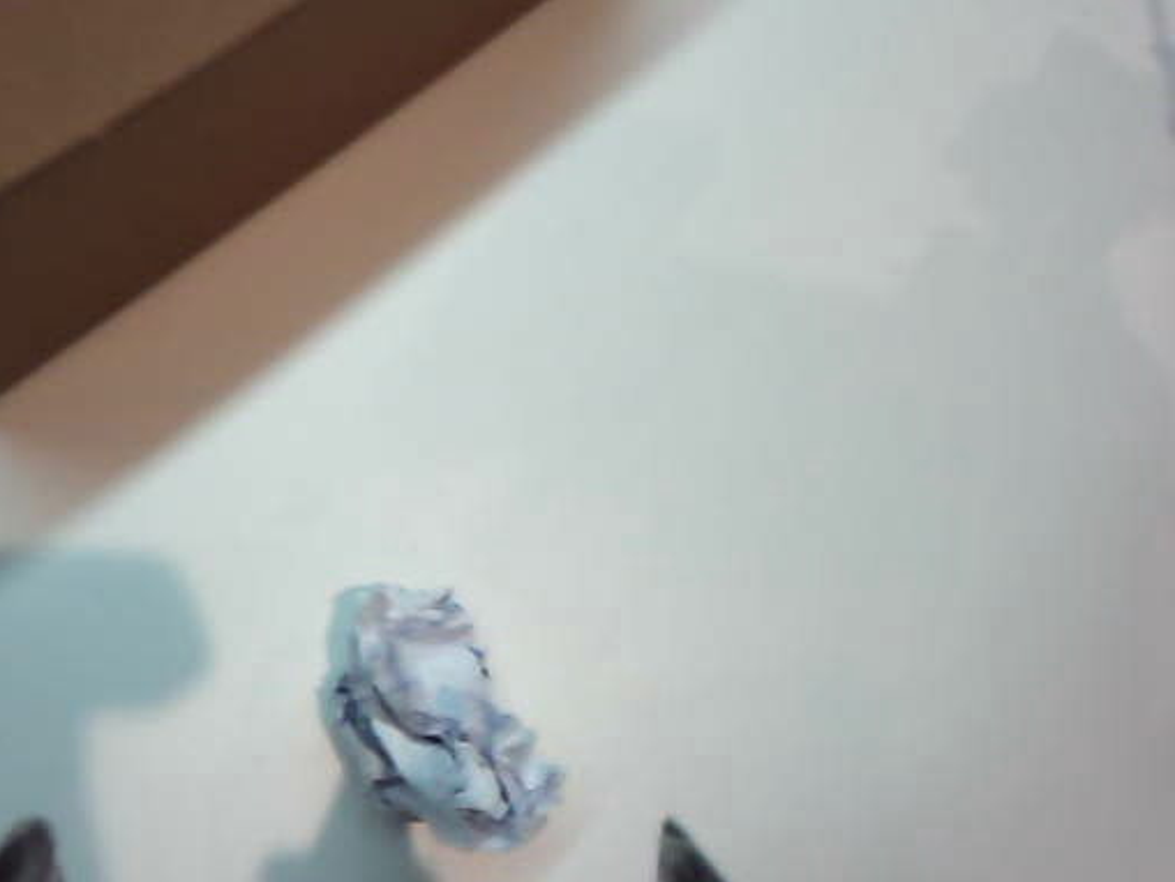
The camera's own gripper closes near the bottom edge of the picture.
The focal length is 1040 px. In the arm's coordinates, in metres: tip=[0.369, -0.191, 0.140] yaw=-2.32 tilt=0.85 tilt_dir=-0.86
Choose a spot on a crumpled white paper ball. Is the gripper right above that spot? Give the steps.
Crumpled white paper ball: pixel (437, 712)
Where the gripper would land: (329, 834)
Offset right in the image: about 0.016 m
Offset up in the image: about 0.021 m
Image right, in the arm's axes = (cos(yaw), sin(yaw)) = (cos(-2.32), sin(-2.32)) = (-0.681, -0.732)
Image up, in the arm's axes = (-sin(yaw), cos(yaw)) = (0.732, -0.681)
Move = offset right * image right + offset up * image up = 0.016 * (-0.681, -0.732) + 0.021 * (0.732, -0.681) = (0.004, -0.026) m
Target = tip + move = (0.369, -0.191) + (0.004, -0.026) = (0.373, -0.217) m
Length of the move = sqrt(0.004^2 + (-0.026)^2) = 0.026 m
Lined up (within 0.02 m)? 0.026 >= 0.02, so no
